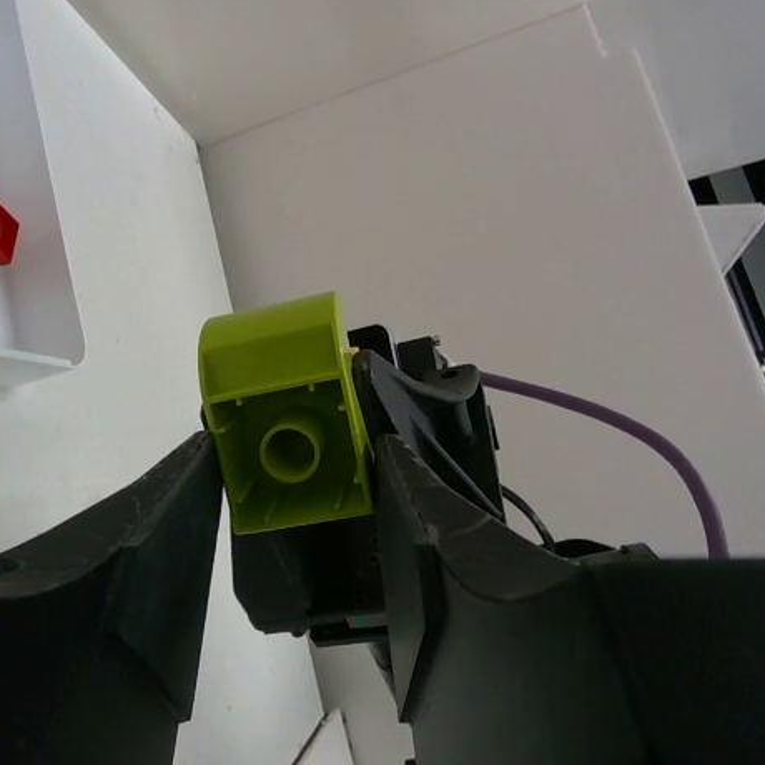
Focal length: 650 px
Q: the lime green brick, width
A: Probably around 3.3 cm.
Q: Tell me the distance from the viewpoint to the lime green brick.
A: The camera is 14.1 cm from the lime green brick.
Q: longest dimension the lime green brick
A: It measures roughly 4.8 cm.
